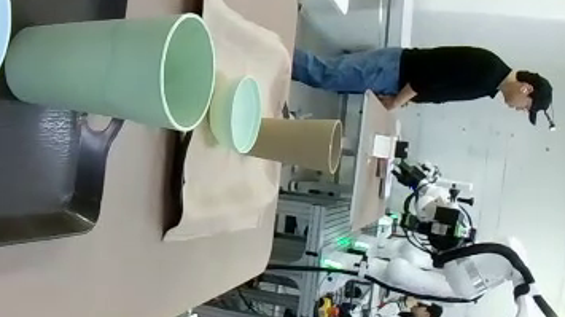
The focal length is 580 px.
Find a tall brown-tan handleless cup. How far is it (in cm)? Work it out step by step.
Position in the image: (309, 144)
Edge pixels: (260, 130), (341, 148)
Size in pixels = sqrt((341 - 260)^2 + (148 - 130)^2) = 83 px
Physical size ≈ 13.3 cm
Depth = focal length * physical size / size in pixels = 580 * 13.3 / 83 = 92.9 cm
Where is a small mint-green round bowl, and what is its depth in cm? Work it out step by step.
Position in the image: (236, 109)
Edge pixels: (234, 78), (234, 150)
Size in pixels = 150 - 78 = 72 px
Physical size ≈ 10.6 cm
Depth = focal length * physical size / size in pixels = 580 * 10.6 / 72 = 85.4 cm
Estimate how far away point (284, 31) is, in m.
1.249
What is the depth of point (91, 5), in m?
0.600
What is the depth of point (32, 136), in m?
0.549
